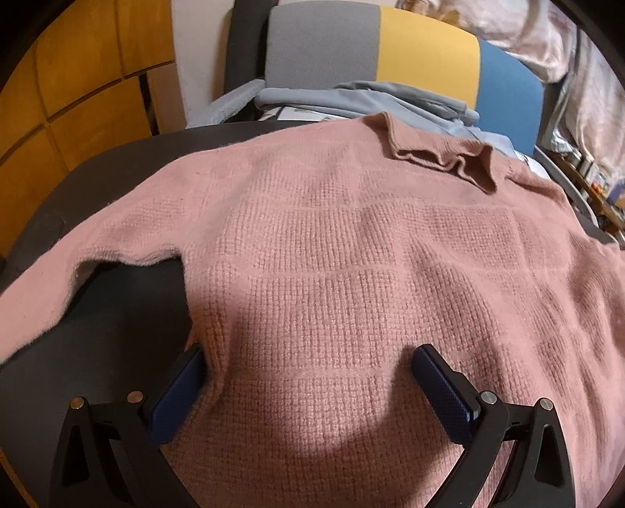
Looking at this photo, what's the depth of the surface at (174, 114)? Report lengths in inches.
33.7 in

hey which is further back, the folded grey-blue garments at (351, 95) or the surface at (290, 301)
the folded grey-blue garments at (351, 95)

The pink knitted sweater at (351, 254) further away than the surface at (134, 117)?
no

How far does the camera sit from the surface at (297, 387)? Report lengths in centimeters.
10.0 cm

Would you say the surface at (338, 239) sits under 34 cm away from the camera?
yes

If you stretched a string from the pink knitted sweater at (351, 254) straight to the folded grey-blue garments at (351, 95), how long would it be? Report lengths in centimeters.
62.5 cm

